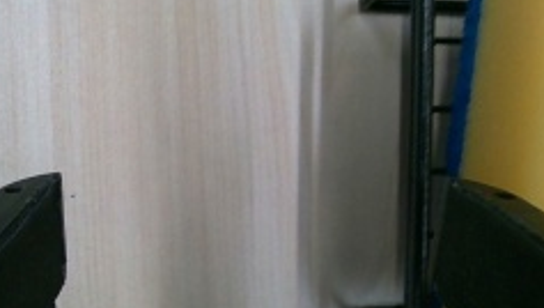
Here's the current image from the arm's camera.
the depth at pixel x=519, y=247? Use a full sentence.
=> Pixel x=519, y=247 sits 75 mm from the camera.
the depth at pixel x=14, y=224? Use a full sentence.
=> Pixel x=14, y=224 sits 62 mm from the camera.
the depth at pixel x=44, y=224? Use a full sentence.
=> Pixel x=44, y=224 sits 69 mm from the camera.
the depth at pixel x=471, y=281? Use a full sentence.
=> Pixel x=471, y=281 sits 84 mm from the camera.
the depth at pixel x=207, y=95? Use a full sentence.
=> Pixel x=207, y=95 sits 162 mm from the camera.
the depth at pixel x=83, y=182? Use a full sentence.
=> Pixel x=83, y=182 sits 154 mm from the camera.
